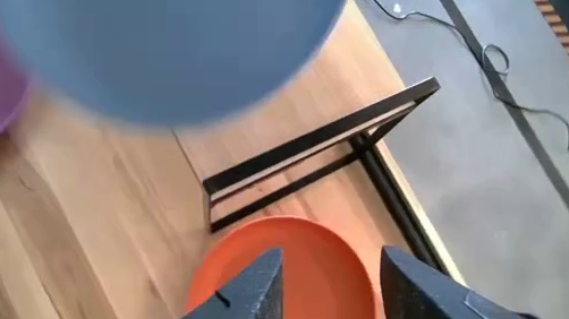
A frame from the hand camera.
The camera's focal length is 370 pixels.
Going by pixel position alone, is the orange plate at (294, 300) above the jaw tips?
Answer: no
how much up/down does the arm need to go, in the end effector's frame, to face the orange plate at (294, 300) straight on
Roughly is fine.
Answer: down: 19 cm
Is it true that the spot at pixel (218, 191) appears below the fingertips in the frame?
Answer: no
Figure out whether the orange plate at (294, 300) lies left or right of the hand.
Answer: left
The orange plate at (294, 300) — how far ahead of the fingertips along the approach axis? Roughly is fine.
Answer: 24 cm
